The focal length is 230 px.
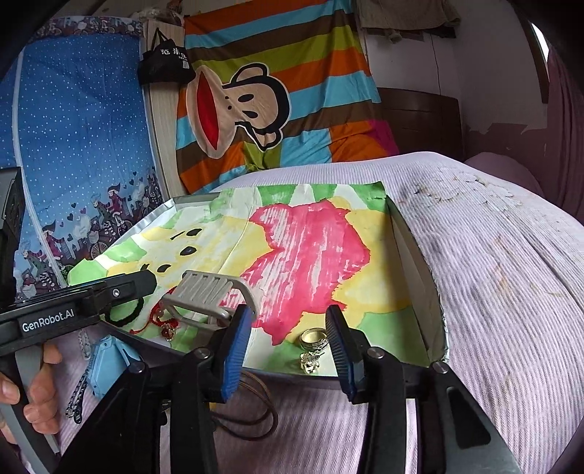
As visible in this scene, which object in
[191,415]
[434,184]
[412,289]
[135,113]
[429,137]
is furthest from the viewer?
[429,137]

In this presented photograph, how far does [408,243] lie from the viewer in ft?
0.634

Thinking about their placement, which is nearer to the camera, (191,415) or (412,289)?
(191,415)

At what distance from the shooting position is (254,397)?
11.7 centimetres

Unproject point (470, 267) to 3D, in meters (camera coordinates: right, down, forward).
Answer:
(0.167, 0.013, 0.155)

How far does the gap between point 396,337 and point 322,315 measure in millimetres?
59

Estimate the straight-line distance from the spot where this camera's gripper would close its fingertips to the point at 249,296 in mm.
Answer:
27

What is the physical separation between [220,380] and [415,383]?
0.072m

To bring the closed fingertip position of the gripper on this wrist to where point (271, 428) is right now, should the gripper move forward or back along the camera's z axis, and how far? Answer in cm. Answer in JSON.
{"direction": "back", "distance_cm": 3.7}

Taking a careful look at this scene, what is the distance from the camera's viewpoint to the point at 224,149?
3.674 ft

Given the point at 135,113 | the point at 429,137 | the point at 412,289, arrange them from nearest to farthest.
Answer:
the point at 412,289 < the point at 135,113 < the point at 429,137

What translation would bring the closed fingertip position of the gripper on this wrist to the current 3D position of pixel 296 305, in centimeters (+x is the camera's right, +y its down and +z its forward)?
(0.6, 0.5, 4.9)

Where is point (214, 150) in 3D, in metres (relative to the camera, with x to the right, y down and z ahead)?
(-0.419, -0.590, 1.134)

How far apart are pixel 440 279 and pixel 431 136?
1.535 m

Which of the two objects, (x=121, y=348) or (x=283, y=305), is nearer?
(x=121, y=348)

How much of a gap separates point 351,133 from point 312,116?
25.7 centimetres

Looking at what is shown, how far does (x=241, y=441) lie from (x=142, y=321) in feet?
0.453

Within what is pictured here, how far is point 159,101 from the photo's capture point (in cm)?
93.1

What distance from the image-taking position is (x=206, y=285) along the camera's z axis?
5.17 inches

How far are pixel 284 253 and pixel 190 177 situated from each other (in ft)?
4.095

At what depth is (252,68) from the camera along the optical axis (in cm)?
109.8

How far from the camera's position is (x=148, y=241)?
0.937ft

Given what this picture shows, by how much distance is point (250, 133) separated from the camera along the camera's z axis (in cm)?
115.5

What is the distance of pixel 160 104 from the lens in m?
0.950

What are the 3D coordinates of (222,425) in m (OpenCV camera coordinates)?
(-0.041, 0.107, 0.106)

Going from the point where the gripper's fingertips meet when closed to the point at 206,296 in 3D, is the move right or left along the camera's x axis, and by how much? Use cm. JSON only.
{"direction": "left", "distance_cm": 4.8}

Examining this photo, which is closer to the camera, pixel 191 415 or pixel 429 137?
pixel 191 415
